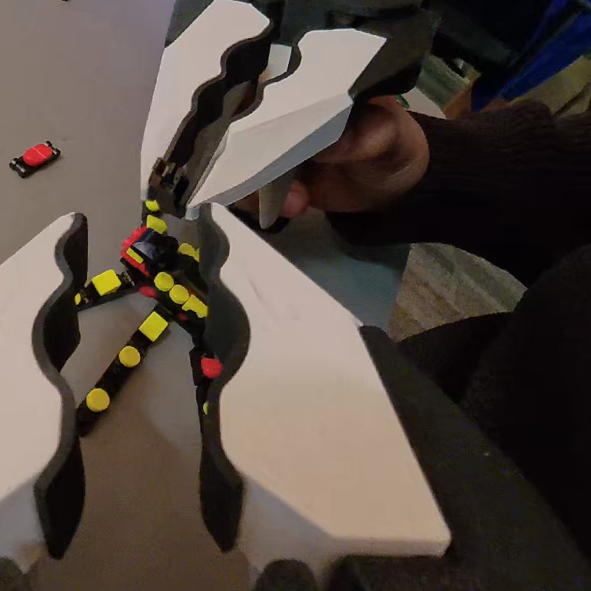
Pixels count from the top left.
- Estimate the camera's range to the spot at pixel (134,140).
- 11.7in
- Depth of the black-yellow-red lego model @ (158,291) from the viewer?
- 9.2in
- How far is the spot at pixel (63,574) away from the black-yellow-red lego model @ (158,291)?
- 4.4in
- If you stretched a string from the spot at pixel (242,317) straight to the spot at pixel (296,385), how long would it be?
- 0.7in
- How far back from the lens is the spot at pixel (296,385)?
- 3.4in
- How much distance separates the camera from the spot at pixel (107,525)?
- 6.9in
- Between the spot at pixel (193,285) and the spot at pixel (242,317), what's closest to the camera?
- the spot at pixel (242,317)
